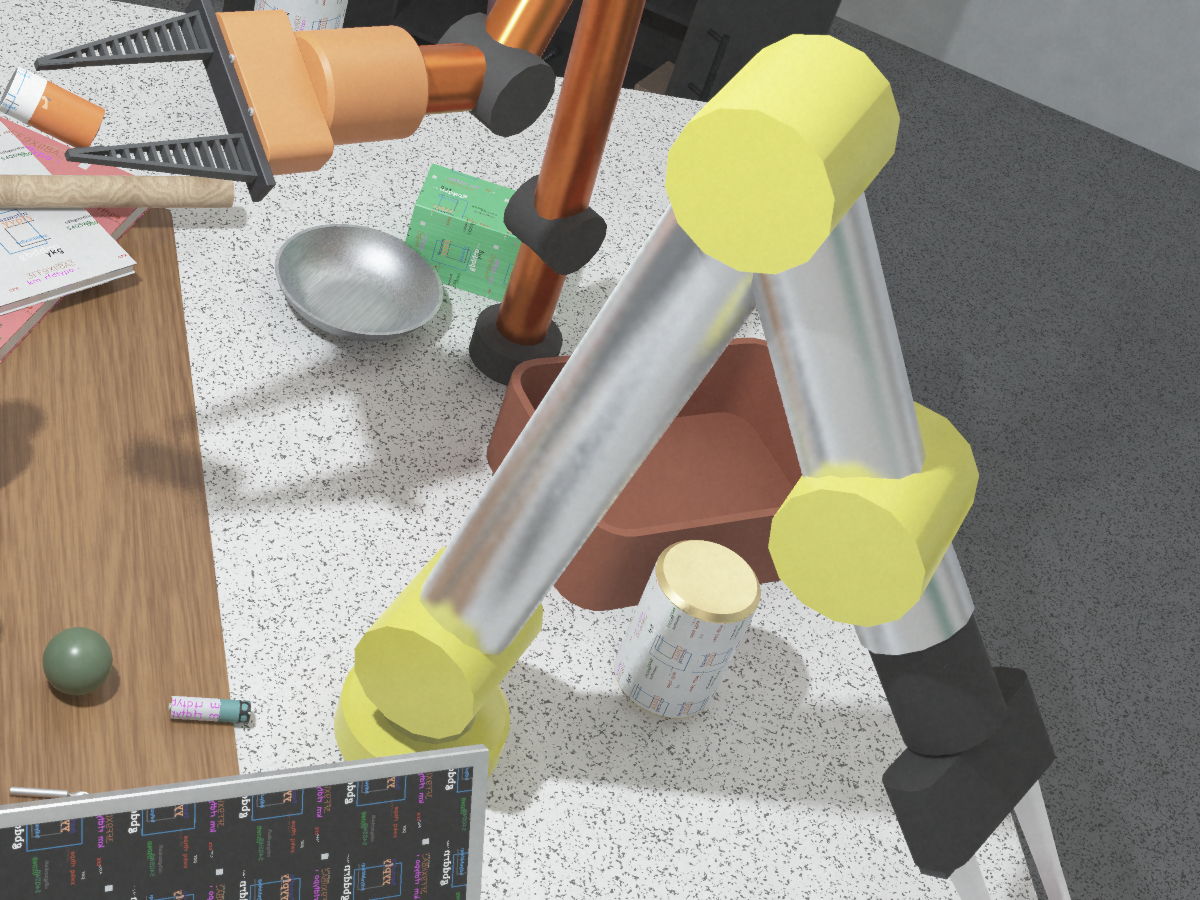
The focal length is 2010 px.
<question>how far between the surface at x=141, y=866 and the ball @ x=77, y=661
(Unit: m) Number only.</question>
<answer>0.25</answer>
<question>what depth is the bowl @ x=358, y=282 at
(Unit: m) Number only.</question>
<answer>1.63</answer>
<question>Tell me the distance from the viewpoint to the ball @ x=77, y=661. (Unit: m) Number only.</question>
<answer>1.24</answer>
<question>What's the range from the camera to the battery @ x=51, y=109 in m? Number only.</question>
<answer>1.07</answer>
